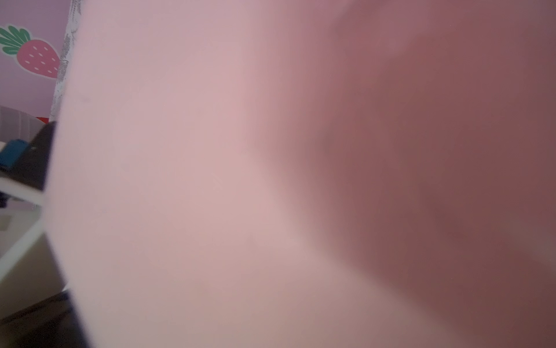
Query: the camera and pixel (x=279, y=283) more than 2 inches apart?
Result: Yes
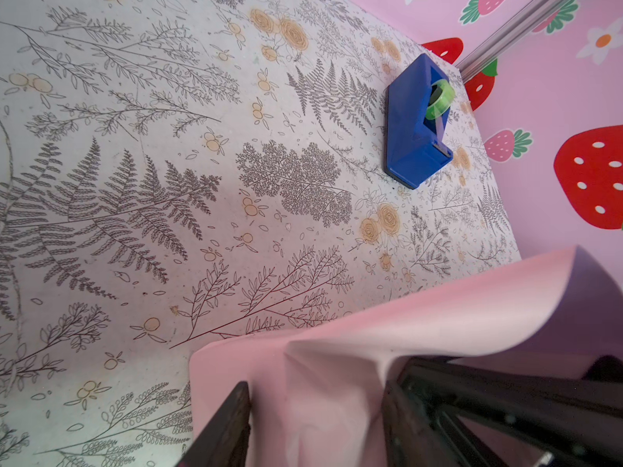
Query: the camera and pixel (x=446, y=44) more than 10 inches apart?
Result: Yes
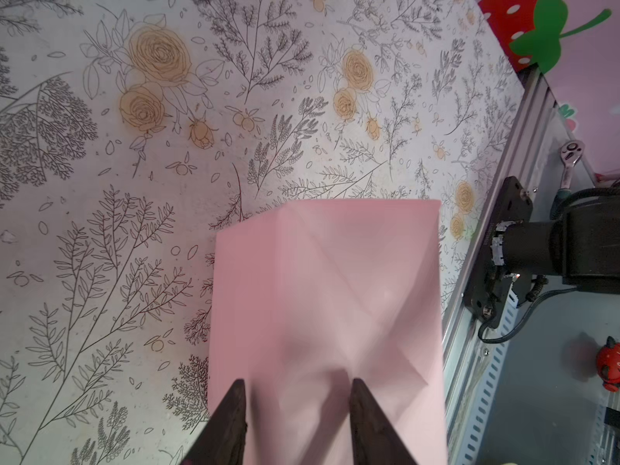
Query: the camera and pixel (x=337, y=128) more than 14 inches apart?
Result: No
